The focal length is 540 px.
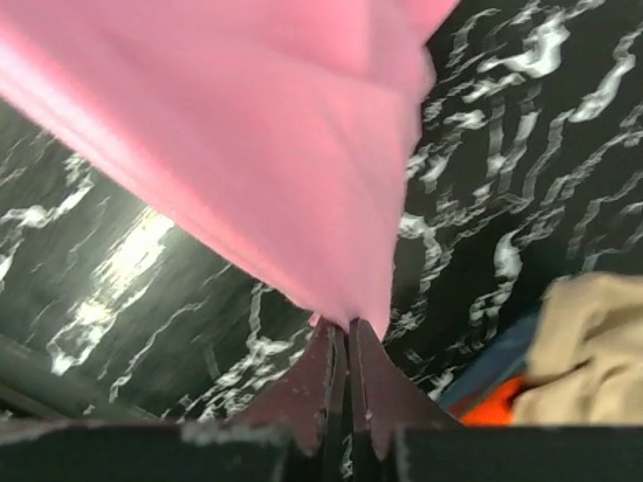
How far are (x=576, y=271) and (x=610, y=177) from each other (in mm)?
71

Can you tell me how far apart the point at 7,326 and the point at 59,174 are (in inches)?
3.99

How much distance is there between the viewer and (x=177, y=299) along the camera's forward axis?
0.34m

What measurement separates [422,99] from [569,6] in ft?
0.36

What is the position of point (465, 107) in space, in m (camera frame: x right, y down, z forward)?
(0.091, -0.084, 0.336)

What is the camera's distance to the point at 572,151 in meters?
0.35

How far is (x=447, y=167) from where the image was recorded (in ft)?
1.13

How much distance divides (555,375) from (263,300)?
0.18m

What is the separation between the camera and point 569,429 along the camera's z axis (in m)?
0.03

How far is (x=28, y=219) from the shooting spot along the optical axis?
0.32 meters

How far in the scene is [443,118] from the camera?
336mm

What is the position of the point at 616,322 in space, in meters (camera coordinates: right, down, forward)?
(0.163, 0.045, 0.285)

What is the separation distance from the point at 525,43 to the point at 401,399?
309mm

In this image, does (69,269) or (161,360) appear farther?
(161,360)

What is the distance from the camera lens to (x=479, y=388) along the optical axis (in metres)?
0.35

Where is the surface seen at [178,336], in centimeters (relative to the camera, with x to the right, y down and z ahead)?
(-9.2, 6.2, 35.2)

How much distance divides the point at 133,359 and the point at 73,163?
0.421ft

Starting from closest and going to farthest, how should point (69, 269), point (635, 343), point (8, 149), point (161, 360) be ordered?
point (635, 343) → point (8, 149) → point (69, 269) → point (161, 360)

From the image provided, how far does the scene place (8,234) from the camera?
32.0cm

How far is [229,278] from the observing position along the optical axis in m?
0.35

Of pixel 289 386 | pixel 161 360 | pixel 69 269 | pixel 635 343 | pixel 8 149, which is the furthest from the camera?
pixel 161 360

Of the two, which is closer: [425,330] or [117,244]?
[117,244]

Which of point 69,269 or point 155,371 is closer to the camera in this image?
point 69,269
